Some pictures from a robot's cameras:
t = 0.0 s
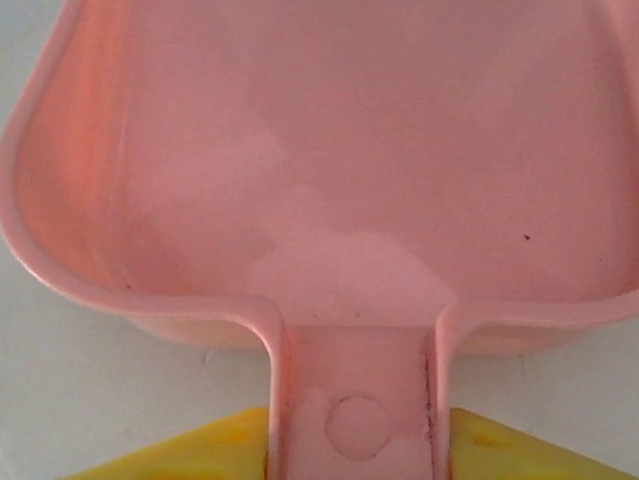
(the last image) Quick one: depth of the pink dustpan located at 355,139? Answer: 0.142 metres
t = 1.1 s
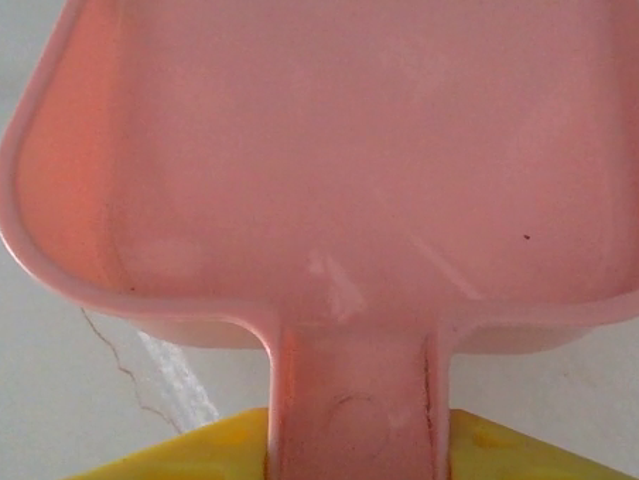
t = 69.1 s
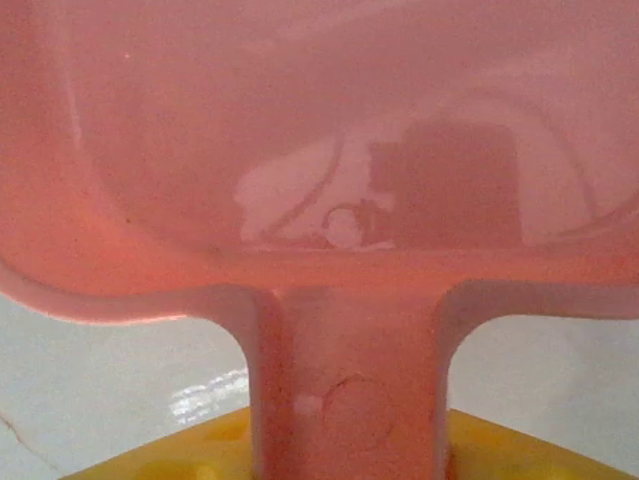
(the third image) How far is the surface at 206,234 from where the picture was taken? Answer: 0.111 metres
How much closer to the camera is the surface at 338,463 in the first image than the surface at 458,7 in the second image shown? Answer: 0.080 metres
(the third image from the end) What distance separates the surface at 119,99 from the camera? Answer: 0.143 metres
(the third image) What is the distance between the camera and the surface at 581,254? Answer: 0.100 metres
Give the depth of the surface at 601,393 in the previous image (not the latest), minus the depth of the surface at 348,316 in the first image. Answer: 0.023 metres
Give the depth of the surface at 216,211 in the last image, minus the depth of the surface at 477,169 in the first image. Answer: -0.026 metres
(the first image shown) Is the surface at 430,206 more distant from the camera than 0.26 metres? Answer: Nope
